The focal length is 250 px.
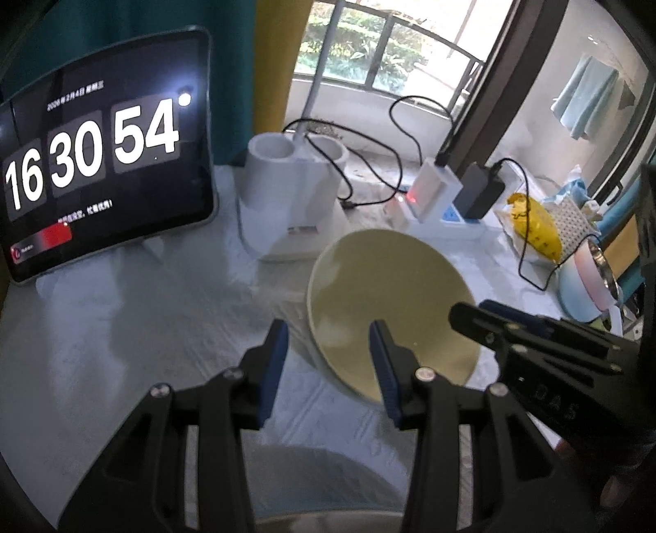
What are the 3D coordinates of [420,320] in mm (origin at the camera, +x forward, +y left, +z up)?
(179, -72, -43)

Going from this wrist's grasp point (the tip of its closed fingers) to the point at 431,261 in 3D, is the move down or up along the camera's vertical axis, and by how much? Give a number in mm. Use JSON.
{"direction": "up", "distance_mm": 37}

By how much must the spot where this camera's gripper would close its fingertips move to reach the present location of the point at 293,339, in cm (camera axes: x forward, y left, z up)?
(4.3, 2.2, -1.9)

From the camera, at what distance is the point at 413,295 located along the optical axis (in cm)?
18.4

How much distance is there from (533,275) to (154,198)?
0.488 m

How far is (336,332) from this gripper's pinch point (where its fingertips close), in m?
0.052

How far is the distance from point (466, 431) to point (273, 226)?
248mm

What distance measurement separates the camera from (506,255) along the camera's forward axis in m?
0.302

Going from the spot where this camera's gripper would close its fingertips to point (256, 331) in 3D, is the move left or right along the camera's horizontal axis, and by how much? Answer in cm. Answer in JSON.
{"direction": "left", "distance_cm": 4.9}

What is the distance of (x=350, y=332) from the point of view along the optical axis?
0.602 ft

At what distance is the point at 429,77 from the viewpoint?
1.424 meters

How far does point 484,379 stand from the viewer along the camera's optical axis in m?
0.185

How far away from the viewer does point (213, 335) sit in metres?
0.159

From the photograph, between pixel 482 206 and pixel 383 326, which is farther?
pixel 482 206

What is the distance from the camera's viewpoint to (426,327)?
0.571 ft

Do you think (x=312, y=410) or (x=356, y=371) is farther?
(x=356, y=371)

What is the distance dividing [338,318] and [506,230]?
327 mm

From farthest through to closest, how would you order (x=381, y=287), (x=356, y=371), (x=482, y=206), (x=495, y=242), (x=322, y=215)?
(x=495, y=242) → (x=482, y=206) → (x=322, y=215) → (x=381, y=287) → (x=356, y=371)

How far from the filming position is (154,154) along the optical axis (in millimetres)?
148

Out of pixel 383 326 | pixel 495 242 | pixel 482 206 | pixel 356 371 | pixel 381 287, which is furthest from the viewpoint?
pixel 495 242

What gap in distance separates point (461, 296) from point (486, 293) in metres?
0.130

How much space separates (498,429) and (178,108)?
0.828 ft

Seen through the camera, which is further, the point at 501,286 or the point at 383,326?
the point at 501,286

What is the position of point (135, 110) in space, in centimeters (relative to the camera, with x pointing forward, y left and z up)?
(12.2, 14.5, 11.7)

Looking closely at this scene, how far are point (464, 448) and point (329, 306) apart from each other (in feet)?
0.565

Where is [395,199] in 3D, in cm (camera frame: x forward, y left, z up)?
(26.5, -7.8, 7.3)

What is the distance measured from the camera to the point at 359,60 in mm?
1288
